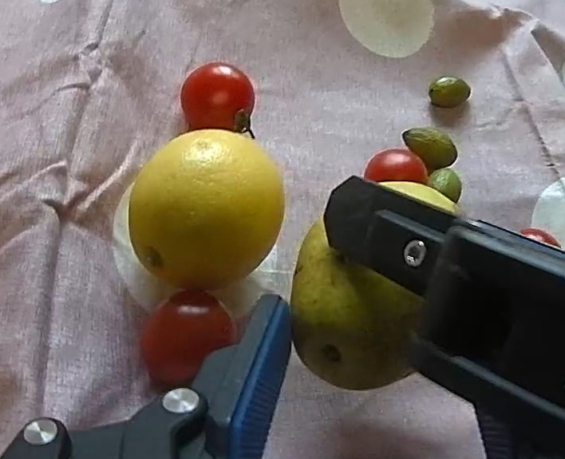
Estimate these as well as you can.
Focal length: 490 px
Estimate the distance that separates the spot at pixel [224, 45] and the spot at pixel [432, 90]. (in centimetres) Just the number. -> 12.0
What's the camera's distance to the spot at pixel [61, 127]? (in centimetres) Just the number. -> 15.7
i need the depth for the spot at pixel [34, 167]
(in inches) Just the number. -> 5.8
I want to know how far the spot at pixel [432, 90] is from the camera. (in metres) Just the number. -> 0.262
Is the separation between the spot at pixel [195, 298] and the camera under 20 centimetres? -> yes
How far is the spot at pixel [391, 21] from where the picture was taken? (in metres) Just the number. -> 0.274
